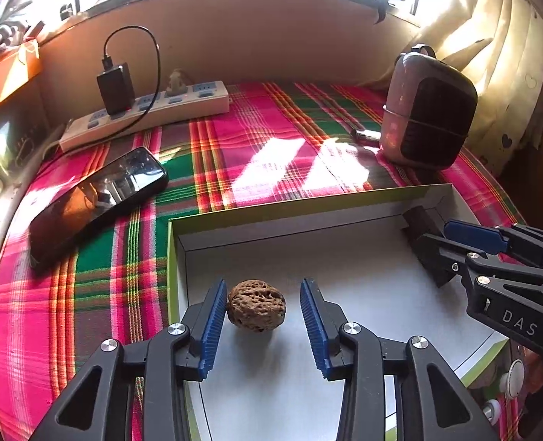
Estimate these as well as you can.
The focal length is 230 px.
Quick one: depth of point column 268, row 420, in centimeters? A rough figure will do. 9
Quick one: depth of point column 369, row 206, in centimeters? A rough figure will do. 16
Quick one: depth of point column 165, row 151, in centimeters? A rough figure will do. 22
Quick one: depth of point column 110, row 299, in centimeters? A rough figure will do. 12
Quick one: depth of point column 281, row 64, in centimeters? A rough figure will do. 37
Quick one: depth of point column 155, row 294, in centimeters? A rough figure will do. 13
